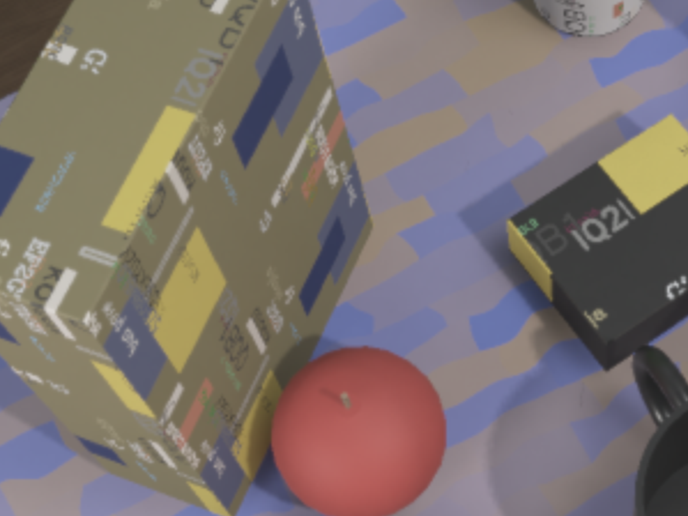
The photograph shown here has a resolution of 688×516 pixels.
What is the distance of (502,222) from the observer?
68.4cm

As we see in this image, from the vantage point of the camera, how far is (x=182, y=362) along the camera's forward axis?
0.538 meters

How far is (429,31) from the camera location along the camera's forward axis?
2.405 feet

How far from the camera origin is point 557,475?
630 millimetres

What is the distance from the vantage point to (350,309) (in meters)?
0.676

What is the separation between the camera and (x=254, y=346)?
0.598m

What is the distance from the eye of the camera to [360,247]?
26.88 inches

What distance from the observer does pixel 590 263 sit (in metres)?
0.634
